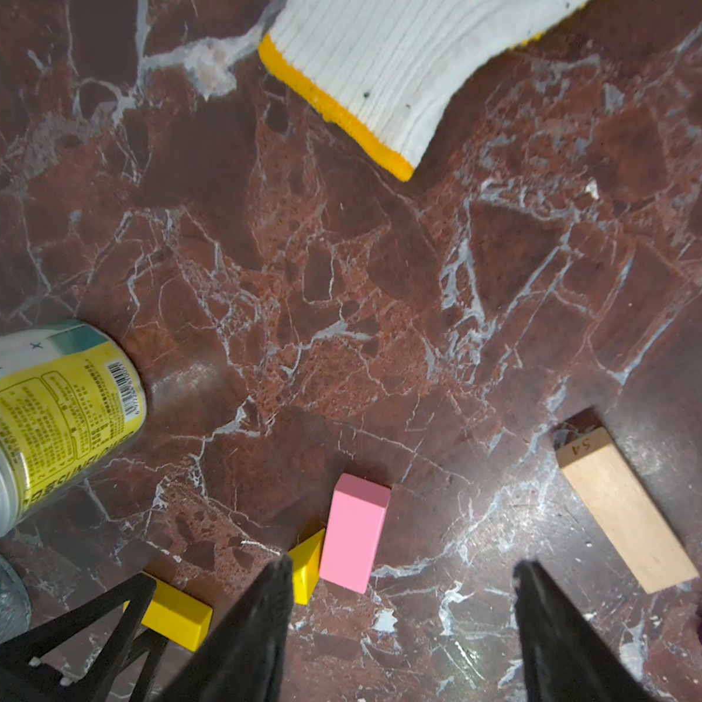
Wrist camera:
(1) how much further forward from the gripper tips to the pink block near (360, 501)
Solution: 8.9 centimeters
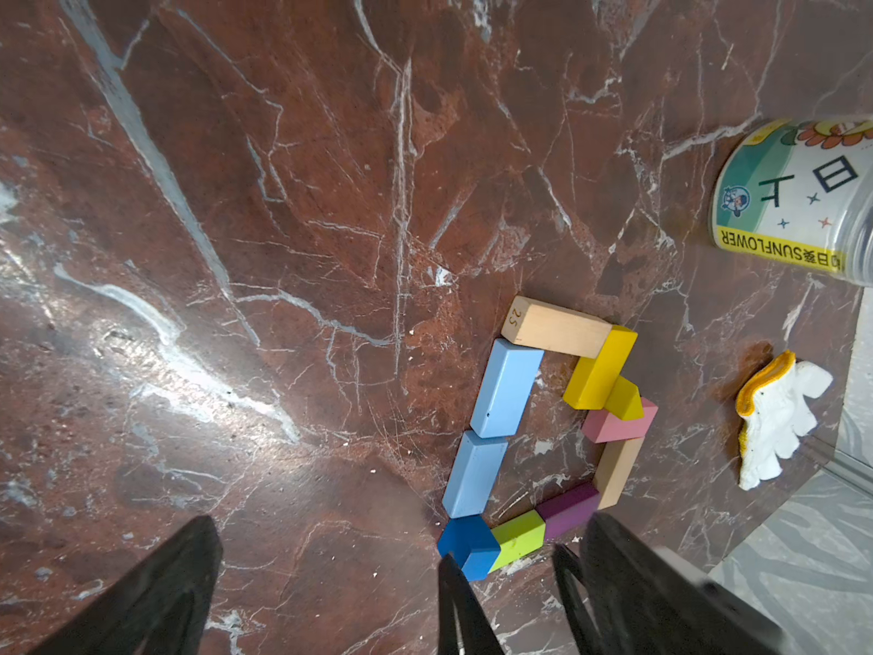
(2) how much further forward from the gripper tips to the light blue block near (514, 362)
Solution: 12.7 centimeters
